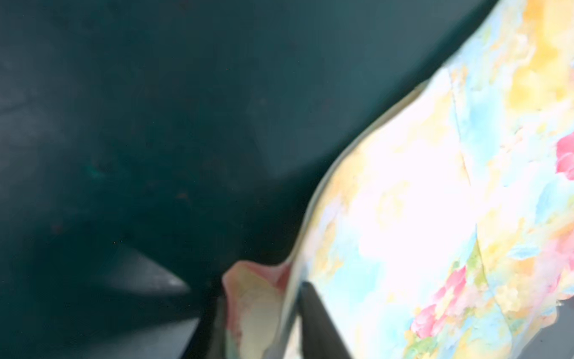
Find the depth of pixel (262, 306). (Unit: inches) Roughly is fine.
about 4 in
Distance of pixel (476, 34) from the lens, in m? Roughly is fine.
about 0.11 m
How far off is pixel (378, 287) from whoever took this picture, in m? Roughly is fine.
about 0.14 m
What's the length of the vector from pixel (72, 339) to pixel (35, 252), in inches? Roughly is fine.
about 1 in
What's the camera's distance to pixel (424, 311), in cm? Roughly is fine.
about 17 cm
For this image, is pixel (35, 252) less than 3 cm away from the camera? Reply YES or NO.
NO
